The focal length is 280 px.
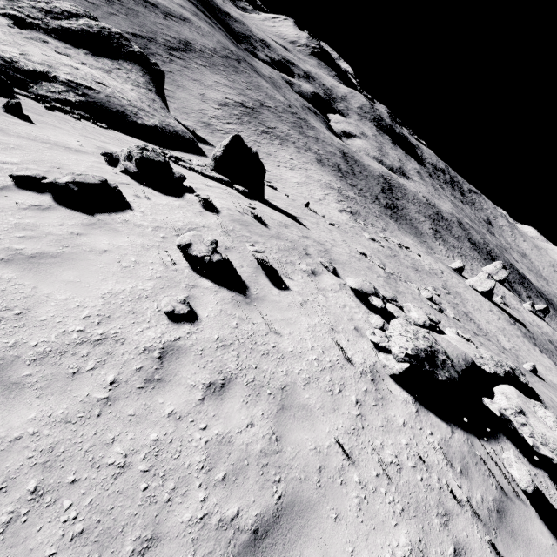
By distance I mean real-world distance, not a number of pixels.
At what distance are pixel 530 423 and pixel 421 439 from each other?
2771mm

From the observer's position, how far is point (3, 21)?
24.0 m

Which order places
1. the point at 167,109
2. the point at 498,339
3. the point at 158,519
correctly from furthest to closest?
the point at 167,109 > the point at 498,339 > the point at 158,519

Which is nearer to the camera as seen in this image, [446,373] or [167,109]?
[446,373]

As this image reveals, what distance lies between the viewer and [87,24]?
29.9 meters

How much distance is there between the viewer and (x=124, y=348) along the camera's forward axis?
4473 millimetres

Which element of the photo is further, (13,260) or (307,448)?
(13,260)

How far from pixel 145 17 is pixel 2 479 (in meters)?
81.1

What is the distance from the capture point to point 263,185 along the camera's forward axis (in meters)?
16.2

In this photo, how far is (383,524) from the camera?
3979 mm

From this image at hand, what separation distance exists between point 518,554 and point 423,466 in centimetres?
165

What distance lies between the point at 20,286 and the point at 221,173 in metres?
12.5

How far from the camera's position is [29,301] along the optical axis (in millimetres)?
4523

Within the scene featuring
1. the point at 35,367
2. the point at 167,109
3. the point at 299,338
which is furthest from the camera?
the point at 167,109

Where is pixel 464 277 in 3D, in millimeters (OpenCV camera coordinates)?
(35840, -252, 53719)

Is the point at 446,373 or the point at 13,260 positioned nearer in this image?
the point at 13,260

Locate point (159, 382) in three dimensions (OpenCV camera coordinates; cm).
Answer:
(-183, 160, 429)

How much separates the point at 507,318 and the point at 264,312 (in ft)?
117

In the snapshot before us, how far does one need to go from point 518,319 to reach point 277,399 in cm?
4440

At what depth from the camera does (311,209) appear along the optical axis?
25.7 meters

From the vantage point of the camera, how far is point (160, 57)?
48719mm

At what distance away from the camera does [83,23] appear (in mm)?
29844

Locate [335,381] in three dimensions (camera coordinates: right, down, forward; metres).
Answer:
(1.12, 2.03, 5.48)
